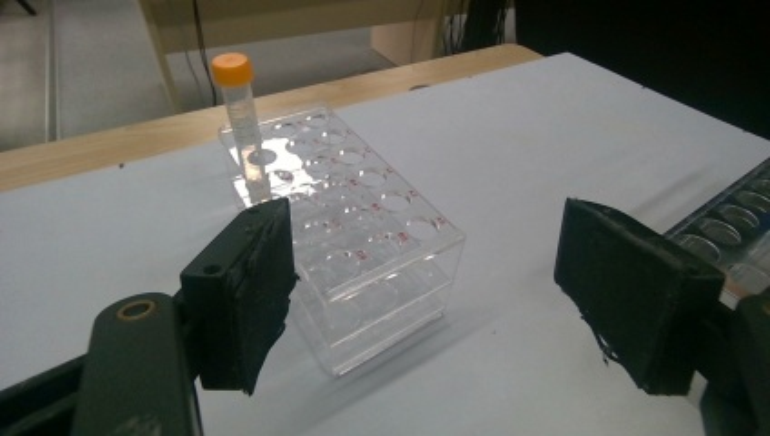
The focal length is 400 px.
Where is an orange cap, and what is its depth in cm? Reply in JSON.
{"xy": [231, 66], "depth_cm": 21.2}
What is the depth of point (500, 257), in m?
0.28
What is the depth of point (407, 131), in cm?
40.1
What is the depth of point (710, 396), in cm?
6.4
